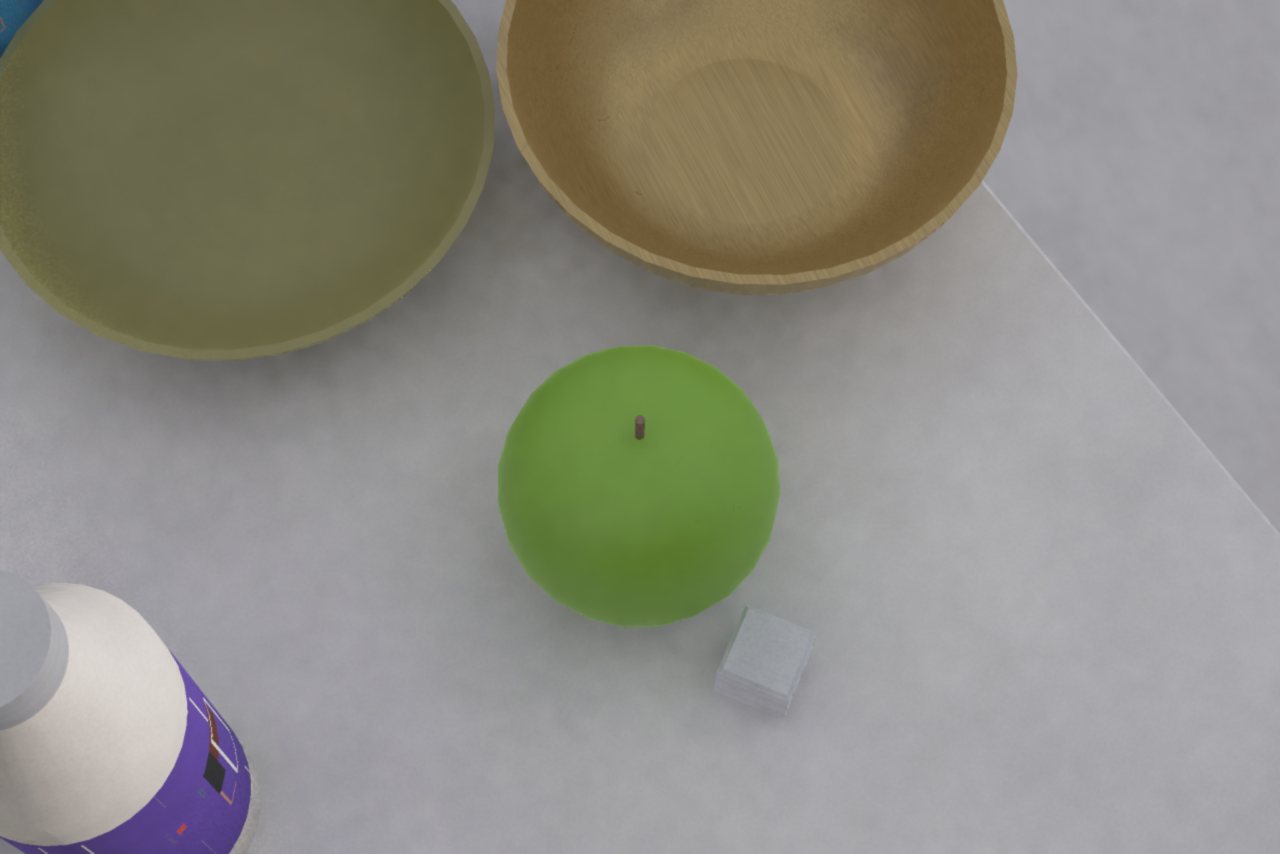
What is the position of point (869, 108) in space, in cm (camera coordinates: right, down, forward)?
(7.3, -10.1, 59.4)

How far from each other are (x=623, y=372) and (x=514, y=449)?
0.116 ft

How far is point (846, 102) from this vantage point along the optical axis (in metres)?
0.59

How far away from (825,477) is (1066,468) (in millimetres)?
71

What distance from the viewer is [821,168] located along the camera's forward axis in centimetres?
58.6

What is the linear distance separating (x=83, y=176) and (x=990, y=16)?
0.28 m

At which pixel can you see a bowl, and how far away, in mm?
(758, 127), 592 mm

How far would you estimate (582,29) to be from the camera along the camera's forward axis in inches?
23.04

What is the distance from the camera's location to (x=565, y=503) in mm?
477

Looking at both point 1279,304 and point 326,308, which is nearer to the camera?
point 326,308

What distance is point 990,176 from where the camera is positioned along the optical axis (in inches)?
40.67

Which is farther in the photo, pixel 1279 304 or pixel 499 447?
pixel 1279 304

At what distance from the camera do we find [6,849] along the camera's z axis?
1.656 feet

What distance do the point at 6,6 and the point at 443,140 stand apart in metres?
0.14

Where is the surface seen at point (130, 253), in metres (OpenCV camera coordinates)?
(-0.155, -0.053, 0.570)

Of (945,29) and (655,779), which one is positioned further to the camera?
(945,29)

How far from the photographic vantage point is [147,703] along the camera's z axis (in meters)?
0.40

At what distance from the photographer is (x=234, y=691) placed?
20.58 inches
